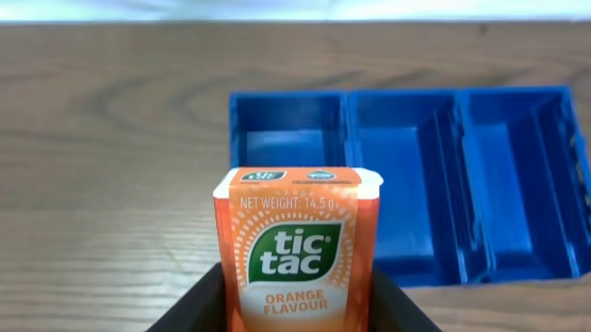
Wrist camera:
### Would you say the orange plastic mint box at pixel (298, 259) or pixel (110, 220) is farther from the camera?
Pixel (110, 220)

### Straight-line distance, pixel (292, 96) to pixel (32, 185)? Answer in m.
0.269 m

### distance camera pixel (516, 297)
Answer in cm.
33.9 cm

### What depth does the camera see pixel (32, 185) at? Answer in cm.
33.0 cm

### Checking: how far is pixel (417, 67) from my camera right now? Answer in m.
0.388 m

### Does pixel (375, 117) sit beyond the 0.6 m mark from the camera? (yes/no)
No

